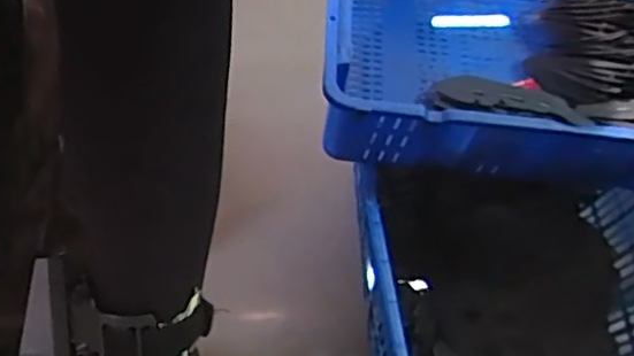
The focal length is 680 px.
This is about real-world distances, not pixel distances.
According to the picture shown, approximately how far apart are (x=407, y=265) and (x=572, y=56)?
458mm

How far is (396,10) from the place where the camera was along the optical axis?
50.17 inches

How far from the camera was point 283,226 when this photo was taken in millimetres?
1433

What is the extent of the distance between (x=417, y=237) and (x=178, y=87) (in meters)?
1.01

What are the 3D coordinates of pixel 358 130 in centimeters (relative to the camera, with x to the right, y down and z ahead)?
(5.5, -7.0, 101.8)

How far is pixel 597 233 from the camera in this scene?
137.1 cm

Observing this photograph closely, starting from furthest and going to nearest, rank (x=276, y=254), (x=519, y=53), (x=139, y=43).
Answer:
(x=276, y=254) > (x=519, y=53) > (x=139, y=43)

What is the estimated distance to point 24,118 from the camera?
0.40 metres

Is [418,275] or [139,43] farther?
[418,275]

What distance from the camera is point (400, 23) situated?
4.066ft

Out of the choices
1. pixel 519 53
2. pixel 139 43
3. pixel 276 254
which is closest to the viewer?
pixel 139 43

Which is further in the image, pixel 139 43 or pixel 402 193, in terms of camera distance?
pixel 402 193

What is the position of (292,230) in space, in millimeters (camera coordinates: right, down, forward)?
(-56, 108, 1426)

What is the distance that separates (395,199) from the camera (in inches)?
52.49

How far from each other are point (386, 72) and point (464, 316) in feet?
1.49

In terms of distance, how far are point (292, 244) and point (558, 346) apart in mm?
509

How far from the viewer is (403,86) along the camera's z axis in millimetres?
1196

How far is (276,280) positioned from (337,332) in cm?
17.1

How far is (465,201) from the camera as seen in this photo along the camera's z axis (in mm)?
1287

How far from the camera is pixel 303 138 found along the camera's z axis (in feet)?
4.83

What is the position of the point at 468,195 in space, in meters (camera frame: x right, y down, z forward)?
(0.264, 0.031, 1.290)

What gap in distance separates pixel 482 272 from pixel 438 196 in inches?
6.03
